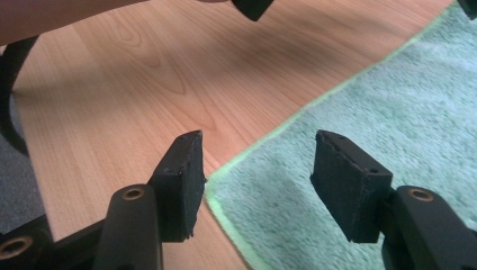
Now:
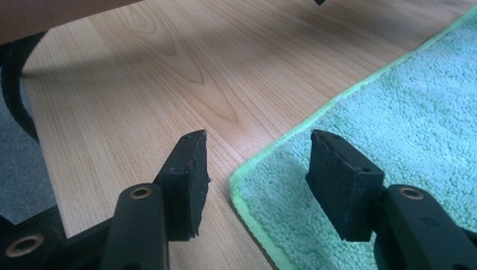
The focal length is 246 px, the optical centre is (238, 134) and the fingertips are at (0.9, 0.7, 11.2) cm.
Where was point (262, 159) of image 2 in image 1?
[236, 163]
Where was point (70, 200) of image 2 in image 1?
[57, 206]
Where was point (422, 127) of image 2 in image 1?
[382, 132]
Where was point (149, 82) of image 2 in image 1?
[133, 93]
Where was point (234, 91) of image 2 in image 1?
[213, 101]
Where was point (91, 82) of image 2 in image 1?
[79, 93]
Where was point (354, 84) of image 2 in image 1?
[323, 93]
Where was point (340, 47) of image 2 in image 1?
[313, 59]
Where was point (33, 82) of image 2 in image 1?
[23, 97]
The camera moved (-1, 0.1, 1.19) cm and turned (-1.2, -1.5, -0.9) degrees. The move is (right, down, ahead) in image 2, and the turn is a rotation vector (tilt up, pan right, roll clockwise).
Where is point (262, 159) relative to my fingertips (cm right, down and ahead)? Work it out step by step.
Same point in image 1: (236, 163)
Lens distortion: small
Without the rotation = (236, 163) rotated by (1.2, 1.5, 0.9) degrees = (242, 158)
Parallax in x = 242 - 262 = -20 px
Pixels from centre = 242 - 238 = 4 px
Depth = (focal length * move right - pixels from centre * move ahead) / parallax = (246 * (-1) - 4 * 1.19) / (-20) = (-246 - 4.76) / (-20) = -250.76 / (-20) = 12.5 cm
Right of the camera = (x - centre x) * depth / focal length = (262 - 238) * 12.5 / 246 = 1.2 cm
Down from the camera = (y - centre y) * depth / focal length = (159 - 134) * 12.5 / 246 = 1.3 cm
From the fingertips = (right, down, depth) - fingertips = (1.2, 1.3, 12.5) - (0.9, 0.7, 11.2) = (0.3, 0.6, 1.3) cm
Between the fingers? maybe
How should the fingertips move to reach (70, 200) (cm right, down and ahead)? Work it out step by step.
Same point in image 1: (57, 206)
Lens distortion: small
Without the rotation = (57, 206) rotated by (1.2, 1.5, 0.9) degrees = (67, 196)
Parallax in y = 196 - 200 = -4 px, too small to triangulate
Estimated depth ~ 12.0 cm
Right of the camera = (x - centre x) * depth / focal length = (70 - 238) * 12.0 / 246 = -8.2 cm
Down from the camera = (y - centre y) * depth / focal length = (200 - 134) * 12.0 / 246 = 3.2 cm
From the fingertips = (right, down, depth) - fingertips = (-8.2, 3.2, 12.0) - (0.9, 0.7, 11.2) = (-9.1, 2.5, 0.8) cm
Between the fingers? no
